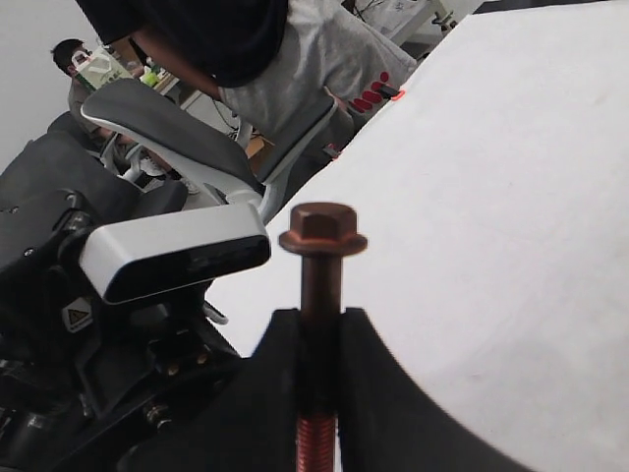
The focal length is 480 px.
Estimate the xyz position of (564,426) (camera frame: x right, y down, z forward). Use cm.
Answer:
(13.8, 11.9, 27.5)

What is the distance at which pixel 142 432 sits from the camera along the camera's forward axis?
15.4cm

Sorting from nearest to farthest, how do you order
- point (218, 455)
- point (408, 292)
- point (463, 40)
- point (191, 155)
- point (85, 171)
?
point (218, 455) → point (408, 292) → point (463, 40) → point (191, 155) → point (85, 171)

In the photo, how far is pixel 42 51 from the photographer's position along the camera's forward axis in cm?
291.5

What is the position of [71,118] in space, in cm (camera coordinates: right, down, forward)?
(-156.1, -60.5, 305.2)

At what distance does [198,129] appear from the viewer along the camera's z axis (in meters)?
1.271

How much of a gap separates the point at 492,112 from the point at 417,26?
5.515 ft

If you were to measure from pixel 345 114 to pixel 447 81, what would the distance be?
1.940 feet

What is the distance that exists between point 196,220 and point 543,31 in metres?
0.519

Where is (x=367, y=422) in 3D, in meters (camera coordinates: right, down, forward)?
(0.008, 0.035, 0.081)

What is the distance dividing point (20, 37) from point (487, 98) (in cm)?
315.9

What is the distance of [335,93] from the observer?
1173 mm

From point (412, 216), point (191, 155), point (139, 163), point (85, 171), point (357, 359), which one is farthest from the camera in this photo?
point (139, 163)

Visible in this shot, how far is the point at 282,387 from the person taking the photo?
0.086 m

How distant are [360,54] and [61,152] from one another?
193.6 cm

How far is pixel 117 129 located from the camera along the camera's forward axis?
1.103m

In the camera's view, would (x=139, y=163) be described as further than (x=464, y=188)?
Yes

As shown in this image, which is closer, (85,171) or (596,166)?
(596,166)

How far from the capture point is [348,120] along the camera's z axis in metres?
1.197

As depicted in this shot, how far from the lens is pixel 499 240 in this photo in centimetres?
39.2

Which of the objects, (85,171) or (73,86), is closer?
(85,171)

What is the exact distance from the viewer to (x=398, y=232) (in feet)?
1.584
